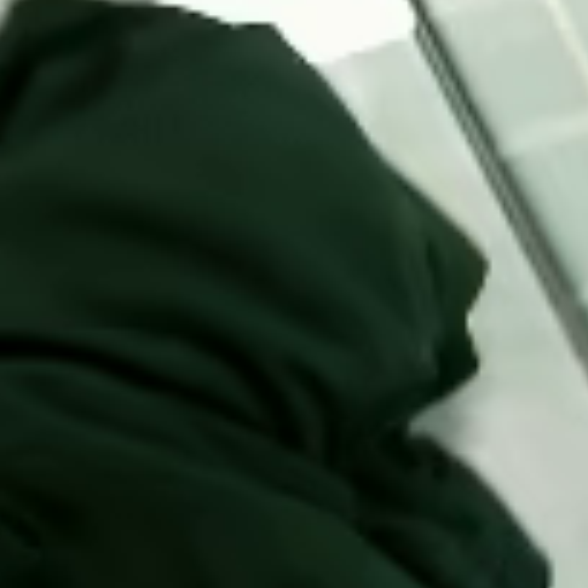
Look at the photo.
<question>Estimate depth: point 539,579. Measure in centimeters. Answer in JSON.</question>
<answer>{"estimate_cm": 33.2}</answer>
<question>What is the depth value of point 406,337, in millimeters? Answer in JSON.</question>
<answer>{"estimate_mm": 322}</answer>
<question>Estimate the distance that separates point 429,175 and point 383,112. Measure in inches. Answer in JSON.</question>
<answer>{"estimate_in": 0.9}</answer>
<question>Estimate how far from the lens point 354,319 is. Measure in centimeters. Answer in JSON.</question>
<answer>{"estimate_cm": 31.5}</answer>
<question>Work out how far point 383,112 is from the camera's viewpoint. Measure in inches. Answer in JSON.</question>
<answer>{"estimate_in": 15.5}</answer>
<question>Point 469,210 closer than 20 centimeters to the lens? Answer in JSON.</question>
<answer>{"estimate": false}</answer>
